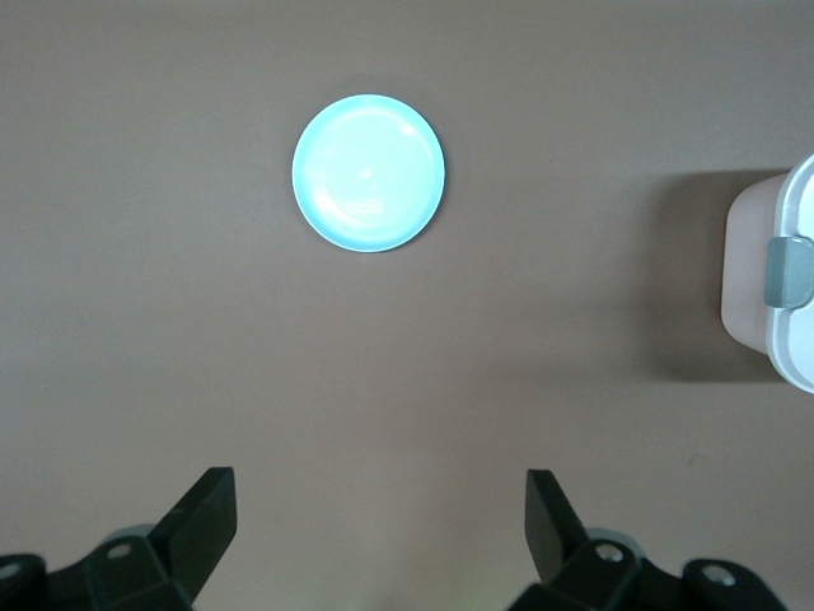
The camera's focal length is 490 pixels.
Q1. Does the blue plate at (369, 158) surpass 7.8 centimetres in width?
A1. yes

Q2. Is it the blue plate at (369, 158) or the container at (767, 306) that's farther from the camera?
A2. The blue plate.

